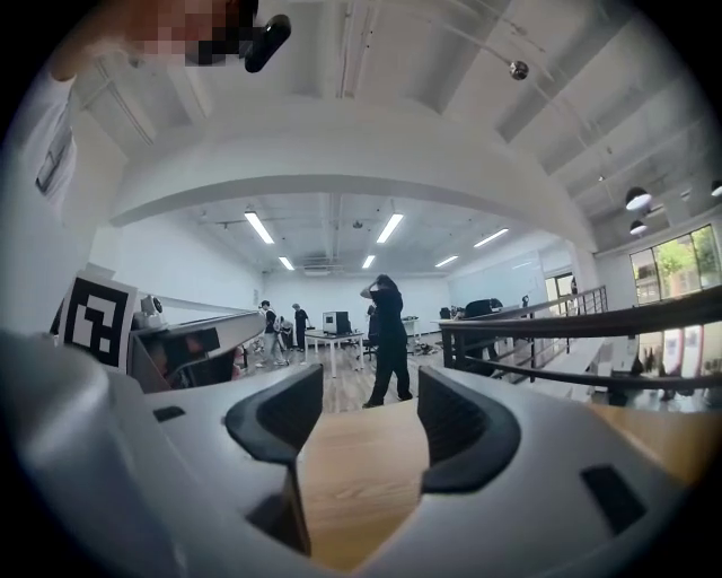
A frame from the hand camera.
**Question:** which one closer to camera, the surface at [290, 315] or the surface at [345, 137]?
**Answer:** From the camera's viewpoint, the closer of the surface at [290, 315] and the surface at [345, 137] is the surface at [345, 137].

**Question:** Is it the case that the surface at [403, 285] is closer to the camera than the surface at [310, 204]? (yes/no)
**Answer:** No.

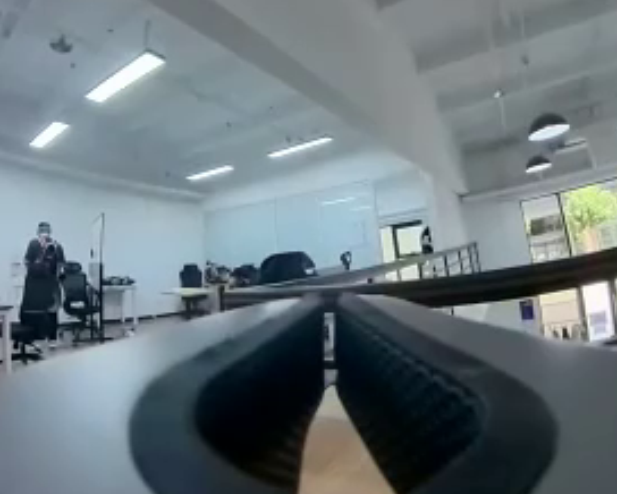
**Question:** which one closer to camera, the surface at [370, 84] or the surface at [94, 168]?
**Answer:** From the camera's viewpoint, the closer of the surface at [370, 84] and the surface at [94, 168] is the surface at [370, 84].

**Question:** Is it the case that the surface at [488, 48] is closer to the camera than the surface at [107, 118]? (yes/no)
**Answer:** Yes.

